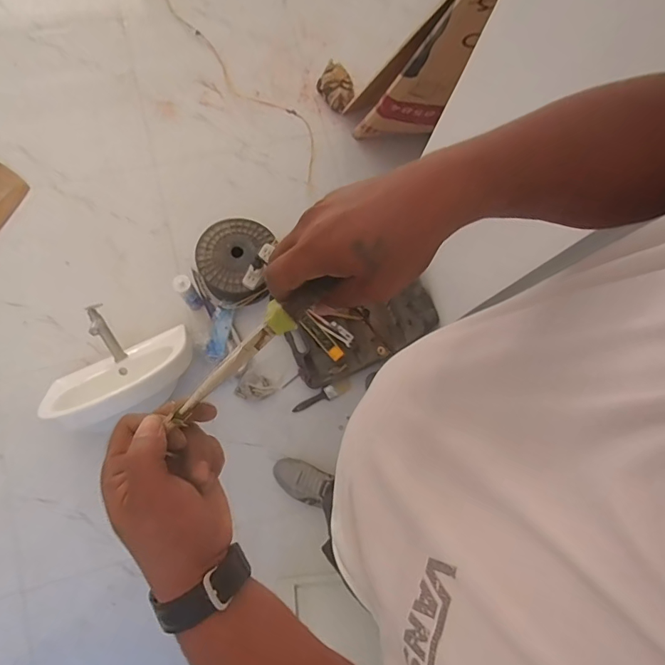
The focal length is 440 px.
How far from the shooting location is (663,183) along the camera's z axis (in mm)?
320

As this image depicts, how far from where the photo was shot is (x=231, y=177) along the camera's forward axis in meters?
1.612

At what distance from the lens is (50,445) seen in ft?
4.264

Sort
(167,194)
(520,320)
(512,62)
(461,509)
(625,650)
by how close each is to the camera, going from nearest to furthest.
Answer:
(625,650)
(461,509)
(520,320)
(512,62)
(167,194)

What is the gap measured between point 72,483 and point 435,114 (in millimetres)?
1544

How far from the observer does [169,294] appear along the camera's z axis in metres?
1.460

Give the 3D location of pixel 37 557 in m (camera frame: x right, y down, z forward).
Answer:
(-0.871, 0.666, 1.254)

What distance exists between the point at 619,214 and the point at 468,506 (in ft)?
0.807

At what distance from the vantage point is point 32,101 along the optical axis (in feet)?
5.418

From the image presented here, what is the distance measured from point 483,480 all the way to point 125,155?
180.6 centimetres

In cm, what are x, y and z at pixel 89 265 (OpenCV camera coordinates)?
(-82.7, -22.6, 148.2)

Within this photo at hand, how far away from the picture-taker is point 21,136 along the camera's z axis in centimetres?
161.4

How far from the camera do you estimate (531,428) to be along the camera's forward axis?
0.817 ft

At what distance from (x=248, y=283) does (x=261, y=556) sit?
0.826m

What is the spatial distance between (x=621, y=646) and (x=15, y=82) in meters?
2.463

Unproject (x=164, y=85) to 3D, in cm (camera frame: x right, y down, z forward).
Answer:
(-65.5, -95.3, 172.4)

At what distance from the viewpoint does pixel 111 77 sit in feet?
5.694

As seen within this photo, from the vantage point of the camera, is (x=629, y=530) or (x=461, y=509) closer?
(x=629, y=530)

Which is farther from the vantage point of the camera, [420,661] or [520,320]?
[520,320]

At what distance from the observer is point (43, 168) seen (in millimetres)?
1590

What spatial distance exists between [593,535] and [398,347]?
120.4cm

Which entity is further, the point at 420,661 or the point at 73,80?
the point at 73,80

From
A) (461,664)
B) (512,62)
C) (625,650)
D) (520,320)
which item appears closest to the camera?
(625,650)
